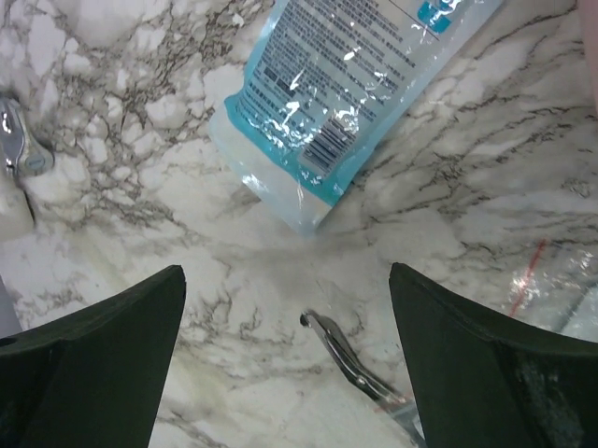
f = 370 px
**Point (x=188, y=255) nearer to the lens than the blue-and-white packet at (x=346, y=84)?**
Nope

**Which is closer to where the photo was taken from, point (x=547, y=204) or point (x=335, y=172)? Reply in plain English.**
Point (x=547, y=204), by the look of it.

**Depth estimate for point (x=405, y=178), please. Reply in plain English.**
188 millimeters from the camera.

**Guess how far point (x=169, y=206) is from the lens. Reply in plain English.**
It's roughly 280 millimeters from the lens.

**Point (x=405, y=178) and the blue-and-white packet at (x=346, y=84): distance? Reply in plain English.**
Just about 56 millimeters.

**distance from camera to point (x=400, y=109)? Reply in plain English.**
Roughly 172 millimeters from the viewpoint.

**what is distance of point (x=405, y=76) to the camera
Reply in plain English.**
Its depth is about 170 millimeters.

